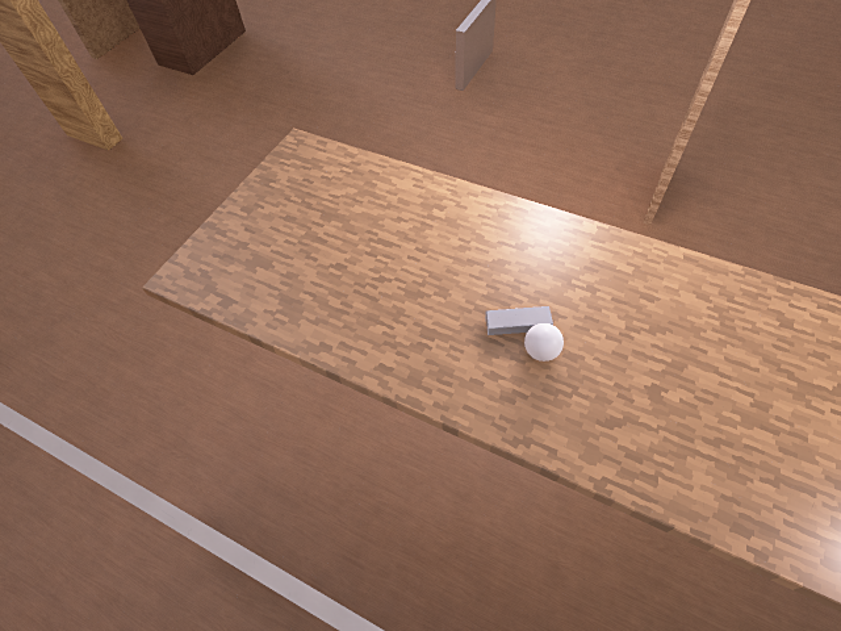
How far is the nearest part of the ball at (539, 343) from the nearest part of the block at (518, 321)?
About 1.0 cm.
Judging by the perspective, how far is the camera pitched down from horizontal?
About 56°.
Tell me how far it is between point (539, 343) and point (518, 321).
About 8.0 cm.
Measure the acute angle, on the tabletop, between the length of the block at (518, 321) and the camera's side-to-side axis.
About 3°.
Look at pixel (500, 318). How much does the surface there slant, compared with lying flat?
About 0°.
